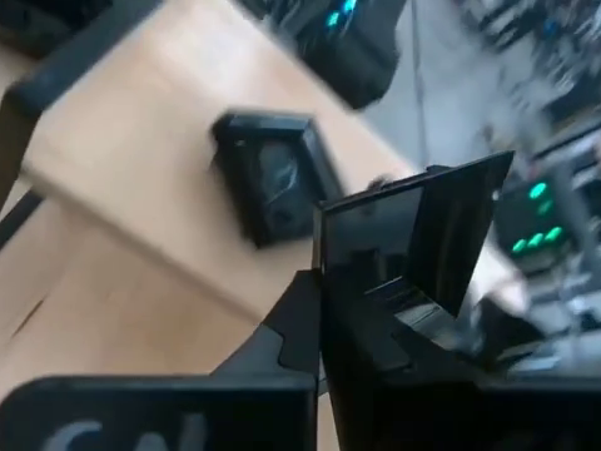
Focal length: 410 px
- Give me the range from the camera to the point at (368, 323). In m, please. Format: JSON
- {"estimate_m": 0.075}
- Compared with the black plate at (422, 244), is the point at (46, 392) farther from the camera? Format: JSON
- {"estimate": false}
- What distance separates the point at (233, 431) from the black plate at (422, 244)? In m, please. Format: JSON
- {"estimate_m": 0.092}
- Of the point at (233, 431) and the point at (281, 317), which lies nearer to the camera? Format: JSON
- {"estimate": "point at (233, 431)"}
- Which is farther from the spot the photo was taken from, the point at (150, 234) or the point at (565, 285)? Format: JSON
- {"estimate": "point at (565, 285)"}
